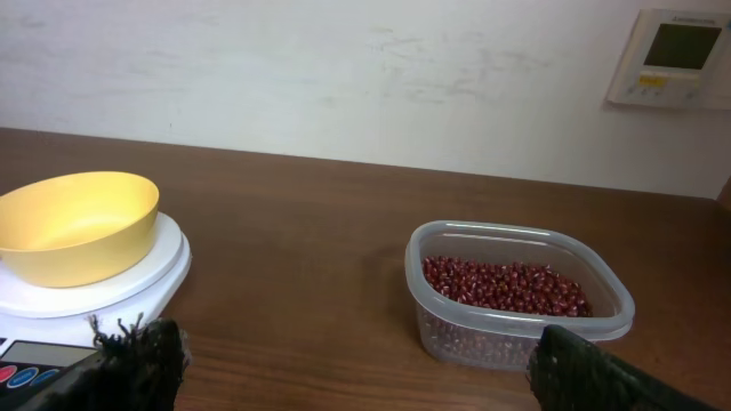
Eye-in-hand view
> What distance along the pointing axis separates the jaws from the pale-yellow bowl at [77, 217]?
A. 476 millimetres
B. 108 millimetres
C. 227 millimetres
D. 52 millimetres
C
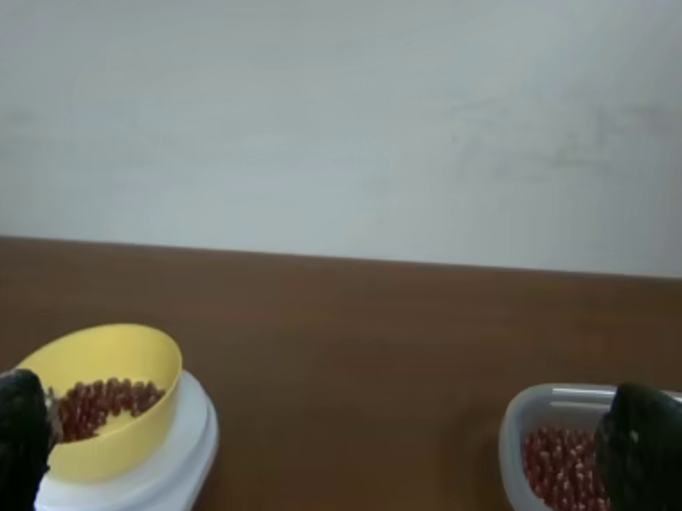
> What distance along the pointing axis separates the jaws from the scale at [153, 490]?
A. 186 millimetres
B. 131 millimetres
A
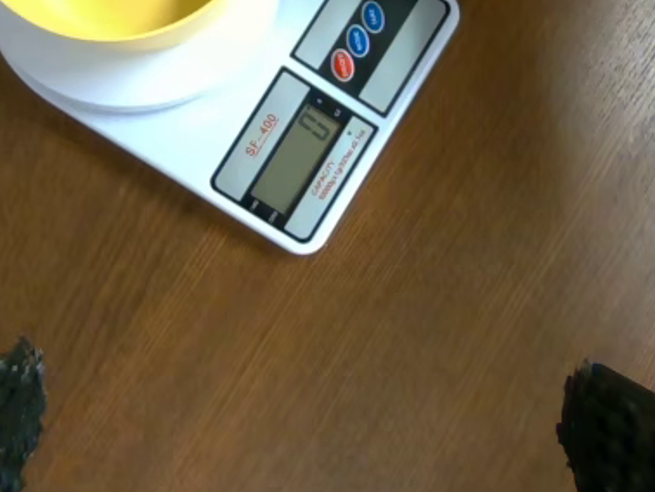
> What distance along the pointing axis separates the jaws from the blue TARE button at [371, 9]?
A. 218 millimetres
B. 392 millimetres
A
